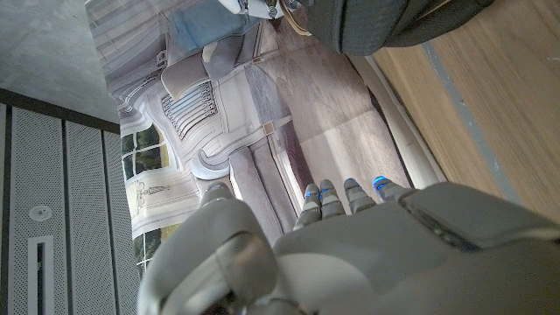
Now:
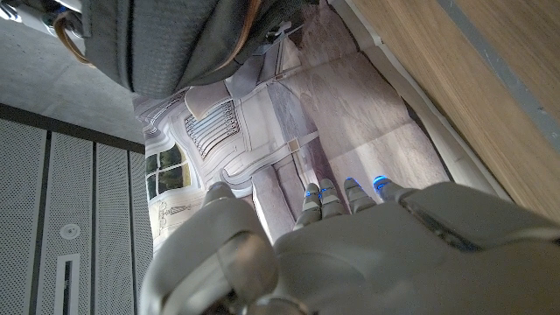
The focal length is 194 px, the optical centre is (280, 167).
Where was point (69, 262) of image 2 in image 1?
[42, 244]
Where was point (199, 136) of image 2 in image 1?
[176, 116]
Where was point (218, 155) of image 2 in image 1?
[196, 136]
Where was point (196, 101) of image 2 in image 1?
[173, 81]
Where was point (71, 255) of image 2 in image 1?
[43, 237]
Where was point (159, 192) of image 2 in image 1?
[137, 172]
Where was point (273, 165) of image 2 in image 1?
[249, 147]
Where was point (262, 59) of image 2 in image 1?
[240, 41]
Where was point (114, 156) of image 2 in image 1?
[85, 135]
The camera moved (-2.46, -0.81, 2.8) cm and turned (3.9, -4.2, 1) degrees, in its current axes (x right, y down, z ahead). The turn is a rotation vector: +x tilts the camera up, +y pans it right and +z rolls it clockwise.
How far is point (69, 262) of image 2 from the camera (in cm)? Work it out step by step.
Same point in image 1: (42, 244)
Lens distortion: small, but non-square pixels can throw off triangulation
Depth by eye ~ 93.3 cm
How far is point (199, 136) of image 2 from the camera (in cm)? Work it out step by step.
Same point in image 1: (176, 116)
Lens distortion: small
With the camera's turn undone = (176, 116) rotated by (-3.9, 4.2, -1) degrees = (194, 133)
Disparity in x = 194 - 199 = -5 px, too small to triangulate
Depth by eye ~ 58.4 cm
